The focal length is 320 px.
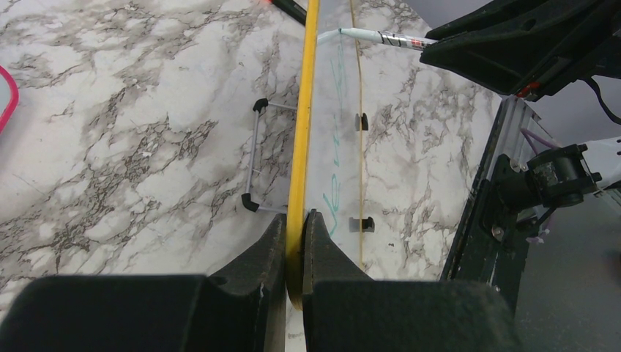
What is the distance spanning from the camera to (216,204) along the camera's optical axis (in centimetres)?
35.6

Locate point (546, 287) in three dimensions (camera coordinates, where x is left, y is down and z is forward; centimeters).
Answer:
(-41.0, 19.0, 55.2)

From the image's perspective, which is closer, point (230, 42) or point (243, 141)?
point (243, 141)

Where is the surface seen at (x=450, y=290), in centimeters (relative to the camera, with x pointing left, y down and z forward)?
(-1.5, 1.2, 3.5)

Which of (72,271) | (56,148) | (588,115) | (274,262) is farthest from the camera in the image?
(588,115)

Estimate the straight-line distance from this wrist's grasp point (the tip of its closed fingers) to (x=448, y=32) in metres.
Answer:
0.215

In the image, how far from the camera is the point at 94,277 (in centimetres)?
3.6

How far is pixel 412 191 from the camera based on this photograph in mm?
499

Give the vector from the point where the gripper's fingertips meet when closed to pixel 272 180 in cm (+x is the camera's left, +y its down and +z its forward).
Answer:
(4.5, -1.8, 24.9)

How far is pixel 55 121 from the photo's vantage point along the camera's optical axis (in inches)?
12.38

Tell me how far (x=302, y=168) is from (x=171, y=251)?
9.59 inches

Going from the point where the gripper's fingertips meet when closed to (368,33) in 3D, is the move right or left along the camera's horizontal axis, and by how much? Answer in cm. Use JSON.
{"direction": "right", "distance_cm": 5.4}

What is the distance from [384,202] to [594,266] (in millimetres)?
523

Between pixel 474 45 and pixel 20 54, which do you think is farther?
pixel 20 54

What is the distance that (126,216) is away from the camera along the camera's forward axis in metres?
0.312

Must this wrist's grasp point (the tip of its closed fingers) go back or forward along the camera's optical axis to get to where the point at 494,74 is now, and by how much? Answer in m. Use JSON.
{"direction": "forward", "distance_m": 0.108}

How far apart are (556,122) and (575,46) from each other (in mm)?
678

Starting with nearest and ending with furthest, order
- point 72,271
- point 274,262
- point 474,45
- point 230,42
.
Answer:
point 274,262 → point 474,45 → point 72,271 → point 230,42

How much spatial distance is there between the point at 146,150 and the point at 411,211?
1.203 ft

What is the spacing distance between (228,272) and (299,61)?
18.27 inches

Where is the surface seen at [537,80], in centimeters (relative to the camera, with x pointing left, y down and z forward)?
(-17.4, -7.7, 24.4)

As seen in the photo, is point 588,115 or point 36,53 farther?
point 588,115

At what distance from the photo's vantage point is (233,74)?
0.430 m

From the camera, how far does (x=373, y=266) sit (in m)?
0.419

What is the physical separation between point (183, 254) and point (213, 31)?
0.307 m

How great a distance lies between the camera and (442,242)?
48.8 centimetres

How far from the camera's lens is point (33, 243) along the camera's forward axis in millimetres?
273
